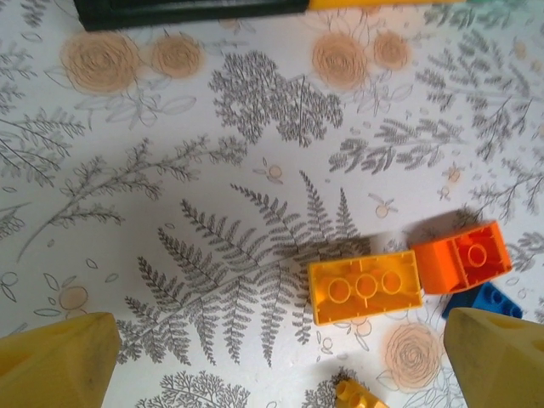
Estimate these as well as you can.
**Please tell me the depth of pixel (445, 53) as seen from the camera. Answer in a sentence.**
The camera is separated from pixel (445, 53) by 0.246 m.

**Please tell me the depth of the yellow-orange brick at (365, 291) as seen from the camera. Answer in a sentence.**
The camera is separated from the yellow-orange brick at (365, 291) by 0.182 m.

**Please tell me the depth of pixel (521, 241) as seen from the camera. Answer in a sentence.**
The camera is separated from pixel (521, 241) by 0.235 m.

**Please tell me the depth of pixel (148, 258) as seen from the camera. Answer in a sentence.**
The camera is separated from pixel (148, 258) by 0.175 m.

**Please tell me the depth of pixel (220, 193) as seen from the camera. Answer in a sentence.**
The camera is separated from pixel (220, 193) by 0.190 m.

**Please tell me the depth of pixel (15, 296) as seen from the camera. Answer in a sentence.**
The camera is separated from pixel (15, 296) by 0.159 m.

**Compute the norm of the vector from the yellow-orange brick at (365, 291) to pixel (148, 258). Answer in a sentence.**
The 3D distance between the yellow-orange brick at (365, 291) and pixel (148, 258) comes to 0.119 m.

